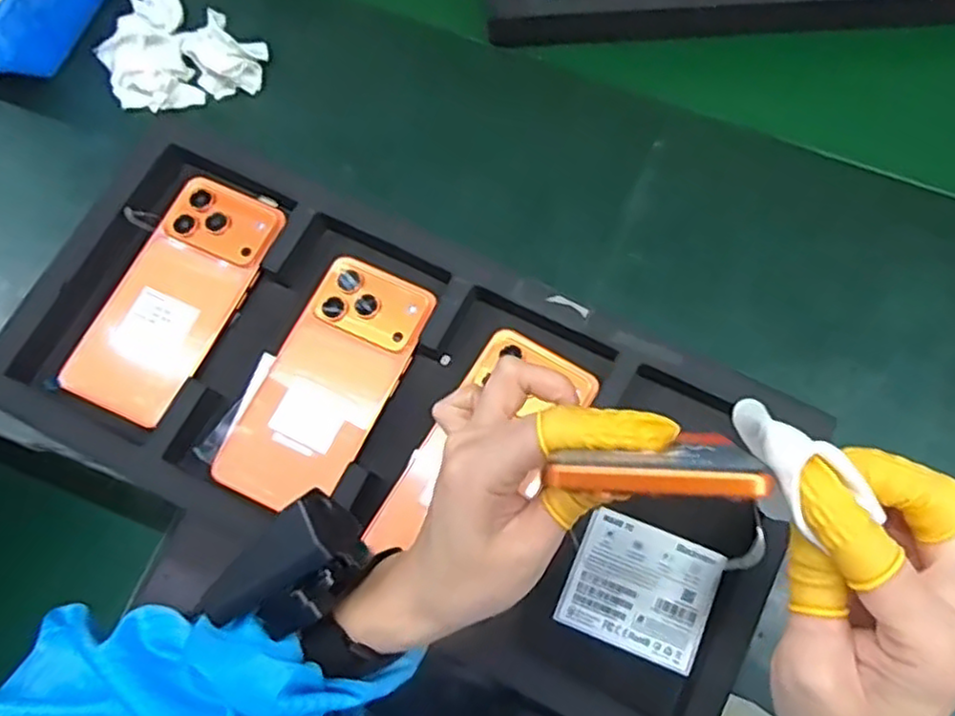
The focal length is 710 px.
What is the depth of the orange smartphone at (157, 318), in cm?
46.0
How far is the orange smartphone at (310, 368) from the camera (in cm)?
44.4
